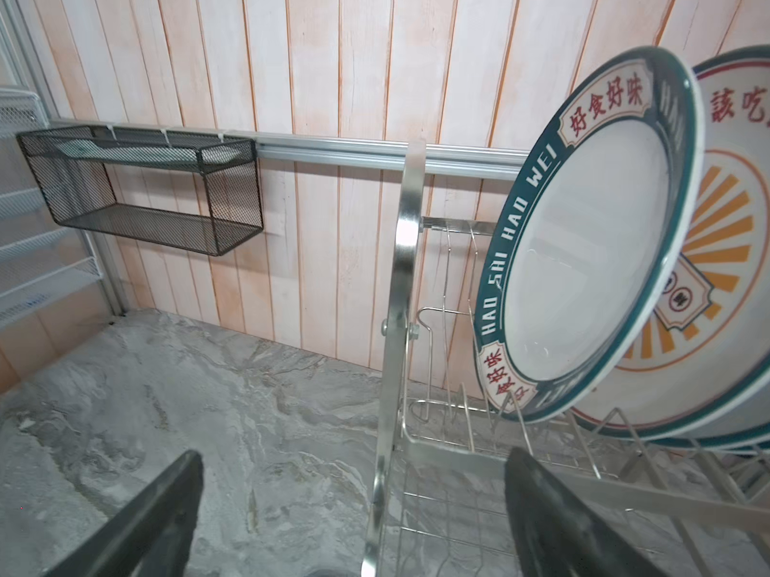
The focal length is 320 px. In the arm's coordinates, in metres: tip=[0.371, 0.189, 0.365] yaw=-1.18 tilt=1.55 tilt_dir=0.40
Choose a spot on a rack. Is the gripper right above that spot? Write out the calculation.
Rack: pixel (437, 530)
Going straight down, the gripper lands: below the picture
Offset right in the picture ≈ 0.106 m
Offset up in the picture ≈ 0.157 m
Picture right, in the arm's axes = (cos(yaw), sin(yaw)) = (cos(-1.18), sin(-1.18)) = (0.381, -0.925)
Picture up, in the arm's axes = (-sin(yaw), cos(yaw)) = (0.925, 0.381)
Move = offset right × picture right + offset up × picture up = 0.106 × (0.381, -0.925) + 0.157 × (0.925, 0.381) = (0.186, -0.038) m
New position = tip + move = (0.371, 0.189) + (0.186, -0.038) = (0.557, 0.151) m
Distance to move = √(0.186² + (-0.038)²) = 0.190 m
Lined up (within 0.02 m)? 0.190 ≥ 0.02, so no
